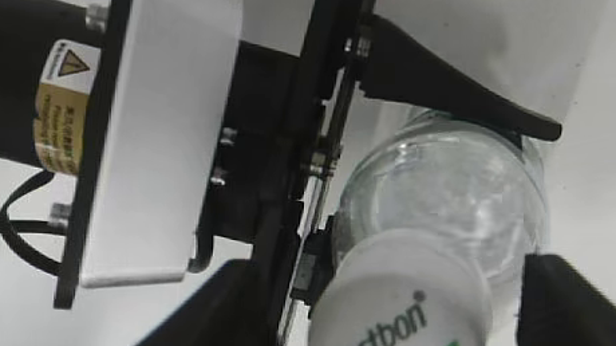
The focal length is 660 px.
Question: The bottle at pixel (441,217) — depth in centimetres? Roughly is fine.
Answer: 16

Question: Relative to my gripper, is the bottle on the left or the right?
Answer: right

Question: Work out how far the cap is from the camera's viewpoint. (Unit: centimetres) Roughly is fine.
Answer: 11

